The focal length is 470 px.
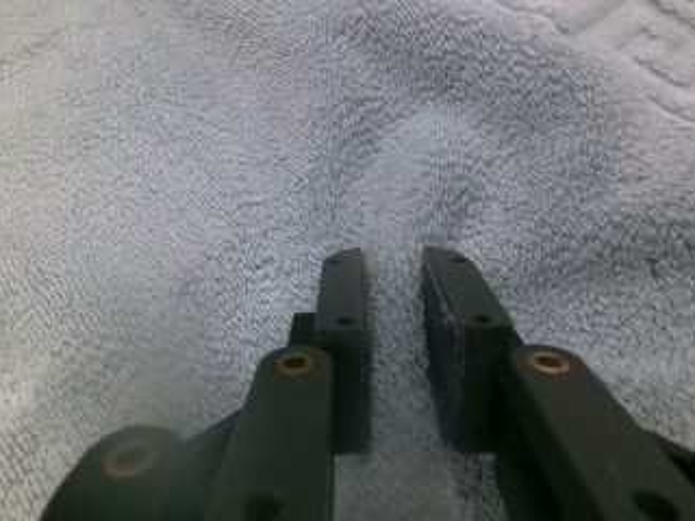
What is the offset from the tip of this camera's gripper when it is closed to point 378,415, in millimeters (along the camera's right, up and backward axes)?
(-3, -24, 19)

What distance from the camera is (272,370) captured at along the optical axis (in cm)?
6.7

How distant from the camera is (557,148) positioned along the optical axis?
11.4cm

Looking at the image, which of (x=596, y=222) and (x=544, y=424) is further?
(x=596, y=222)

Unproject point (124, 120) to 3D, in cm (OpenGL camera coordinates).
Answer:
(-7.6, 4.8, -16.2)

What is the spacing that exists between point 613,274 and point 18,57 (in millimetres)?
221

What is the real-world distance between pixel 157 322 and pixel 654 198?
0.111m

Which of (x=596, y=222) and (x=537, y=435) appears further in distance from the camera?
(x=596, y=222)

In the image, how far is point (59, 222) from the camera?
136mm

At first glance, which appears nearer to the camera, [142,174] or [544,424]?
[544,424]

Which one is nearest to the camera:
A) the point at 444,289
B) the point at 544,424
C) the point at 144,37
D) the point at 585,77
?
the point at 544,424

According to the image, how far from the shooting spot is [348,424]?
0.256 feet

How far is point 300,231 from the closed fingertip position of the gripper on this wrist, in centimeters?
2.6

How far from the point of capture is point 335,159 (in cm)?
13.0

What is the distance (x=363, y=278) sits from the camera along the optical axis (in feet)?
0.305

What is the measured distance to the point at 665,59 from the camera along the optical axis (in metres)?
0.123

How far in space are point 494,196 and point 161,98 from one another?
120 mm

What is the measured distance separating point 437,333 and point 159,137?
11.6 cm

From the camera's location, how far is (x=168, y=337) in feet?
0.343

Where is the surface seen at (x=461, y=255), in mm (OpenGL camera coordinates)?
(23, 1, -94)

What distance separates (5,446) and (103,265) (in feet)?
0.146

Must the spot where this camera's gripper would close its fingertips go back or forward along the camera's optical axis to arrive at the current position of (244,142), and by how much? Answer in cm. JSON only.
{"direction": "forward", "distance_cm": 3.1}

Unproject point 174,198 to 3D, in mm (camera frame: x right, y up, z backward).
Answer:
(-49, 18, -133)

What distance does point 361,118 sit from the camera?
0.137m

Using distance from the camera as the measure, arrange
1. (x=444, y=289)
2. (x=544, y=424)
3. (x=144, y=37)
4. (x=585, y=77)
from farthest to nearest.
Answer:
(x=144, y=37)
(x=585, y=77)
(x=444, y=289)
(x=544, y=424)

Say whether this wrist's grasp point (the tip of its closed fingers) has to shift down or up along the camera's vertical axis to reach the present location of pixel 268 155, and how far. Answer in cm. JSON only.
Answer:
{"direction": "up", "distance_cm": 3.7}

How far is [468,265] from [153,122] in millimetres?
122
